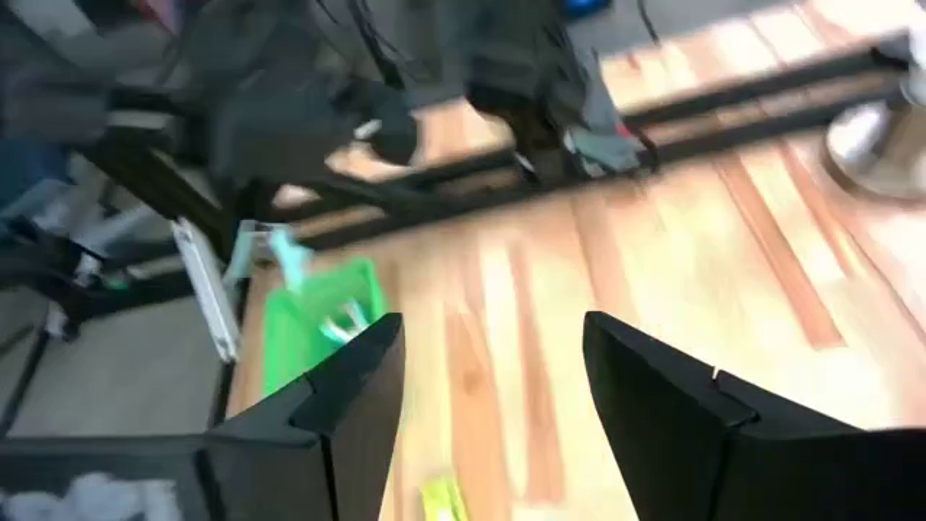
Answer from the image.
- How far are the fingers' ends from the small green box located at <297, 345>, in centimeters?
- The gap is 37.8 cm.
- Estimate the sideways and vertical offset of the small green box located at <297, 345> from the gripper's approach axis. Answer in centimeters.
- Shift 16.6 cm left and 17.7 cm down.
